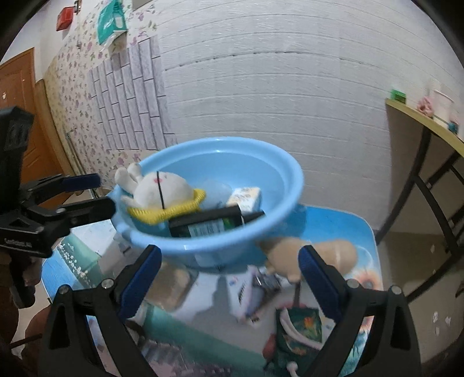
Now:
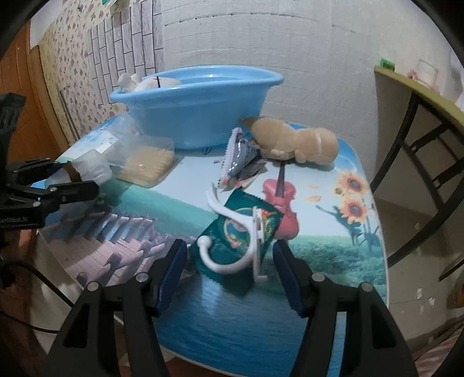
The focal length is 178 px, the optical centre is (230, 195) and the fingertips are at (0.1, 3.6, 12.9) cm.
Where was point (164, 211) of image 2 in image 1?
[189, 341]
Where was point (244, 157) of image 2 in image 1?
[261, 298]
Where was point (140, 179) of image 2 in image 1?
[161, 303]
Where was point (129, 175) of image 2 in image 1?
[151, 298]
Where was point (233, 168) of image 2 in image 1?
[251, 309]
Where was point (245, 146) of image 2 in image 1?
[262, 290]
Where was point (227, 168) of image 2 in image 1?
[245, 309]
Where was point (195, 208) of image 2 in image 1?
[215, 339]
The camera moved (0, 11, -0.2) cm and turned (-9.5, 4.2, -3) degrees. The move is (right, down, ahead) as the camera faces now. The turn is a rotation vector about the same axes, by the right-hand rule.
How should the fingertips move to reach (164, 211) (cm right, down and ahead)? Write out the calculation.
In image 1: (189, 341)
Lens distortion: too large to triangulate
Depth by eye ≈ 15.7 cm
Right of the camera ≈ -6.1 cm
Down from the camera ≈ 1.5 cm
From the fingertips = (right, down, depth) - fingertips = (-6.1, 1.5, 15.7) - (0.1, 3.6, 12.9) = (-6.2, -2.1, 2.8) cm
Would the fingertips close on that exact spot? no
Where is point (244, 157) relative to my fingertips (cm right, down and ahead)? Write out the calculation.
In image 1: (261, 298)
Lens distortion: too large to triangulate
Depth by eye ≈ 16.3 cm
Right of the camera = (x - centre x) * depth / focal length = (244 - 230) * 16.3 / 178 = 1.3 cm
Down from the camera = (y - centre y) * depth / focal length = (157 - 195) * 16.3 / 178 = -3.5 cm
From the fingertips = (right, down, depth) - fingertips = (1.3, -3.5, 16.3) - (0.1, 3.6, 12.9) = (1.2, -7.1, 3.4) cm
Would the fingertips close on that exact spot? no
